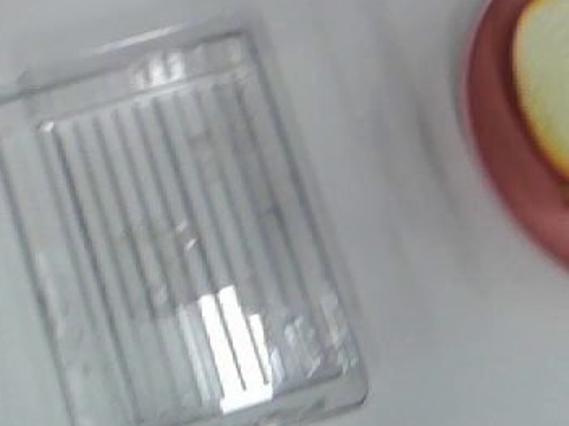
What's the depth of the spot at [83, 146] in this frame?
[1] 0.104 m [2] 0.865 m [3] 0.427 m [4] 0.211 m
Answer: [3]
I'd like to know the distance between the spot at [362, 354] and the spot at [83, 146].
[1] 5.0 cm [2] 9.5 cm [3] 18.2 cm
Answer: [3]
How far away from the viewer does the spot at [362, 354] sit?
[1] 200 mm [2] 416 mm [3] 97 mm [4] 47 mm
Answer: [2]
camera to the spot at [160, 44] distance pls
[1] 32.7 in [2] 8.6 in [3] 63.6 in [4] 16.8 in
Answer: [4]
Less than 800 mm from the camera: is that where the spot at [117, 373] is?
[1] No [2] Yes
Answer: [2]
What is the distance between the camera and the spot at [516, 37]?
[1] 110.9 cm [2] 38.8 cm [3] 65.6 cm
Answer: [2]
